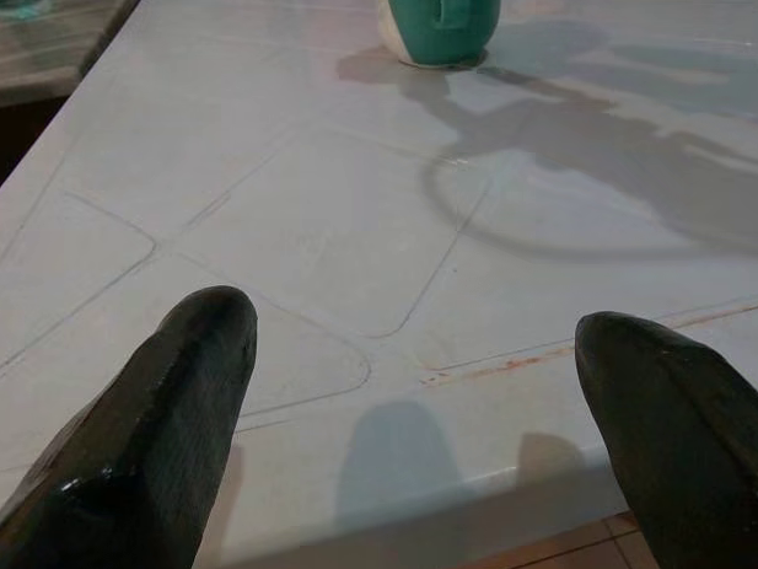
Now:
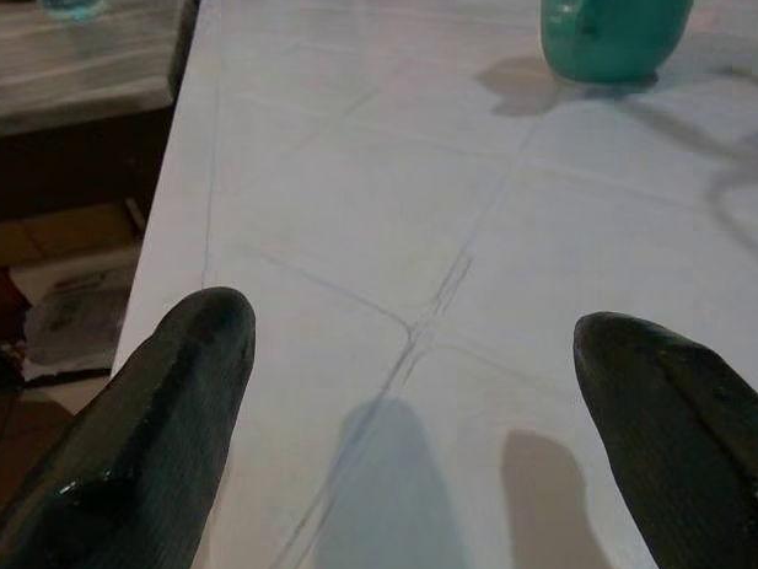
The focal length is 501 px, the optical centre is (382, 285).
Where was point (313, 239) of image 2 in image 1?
[123, 186]
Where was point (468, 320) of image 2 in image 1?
[201, 237]
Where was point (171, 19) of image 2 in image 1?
[105, 16]
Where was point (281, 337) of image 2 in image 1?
[61, 253]
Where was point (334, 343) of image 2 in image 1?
[96, 255]
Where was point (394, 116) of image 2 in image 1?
[243, 92]
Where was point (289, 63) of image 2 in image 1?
[184, 52]
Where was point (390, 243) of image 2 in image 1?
[177, 188]
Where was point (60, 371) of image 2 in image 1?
hidden
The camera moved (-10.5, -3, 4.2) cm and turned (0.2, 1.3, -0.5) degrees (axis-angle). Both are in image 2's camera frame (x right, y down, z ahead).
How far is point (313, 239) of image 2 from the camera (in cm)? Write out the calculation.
Same point in image 1: (123, 186)
Lens distortion: small
Without the rotation = (123, 186) rotated by (-0.2, -1.3, 0.5) degrees = (109, 184)
Disparity in x = 109 - 313 = -204 px
Pixels from centre = 109 - 382 = -273 px
Depth = (focal length * move right - pixels from centre * move ahead) / disparity = (501 * (-10.5) - (-273) * 4.2) / (-204) = (-5260.5 - (-1146.6)) / (-204) = -4113.9 / (-204) = 20.2 cm
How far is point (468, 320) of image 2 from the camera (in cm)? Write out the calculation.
Same point in image 1: (201, 237)
Lens distortion: small
Without the rotation = (201, 237) rotated by (-0.2, -1.3, 0.5) degrees = (189, 237)
Disparity in x = 189 - 468 = -279 px
Pixels from centre = 189 - 382 = -193 px
Depth = (focal length * move right - pixels from centre * move ahead) / disparity = (501 * (-10.5) - (-193) * 4.2) / (-279) = (-5260.5 - (-810.6)) / (-279) = -4449.9 / (-279) = 15.9 cm
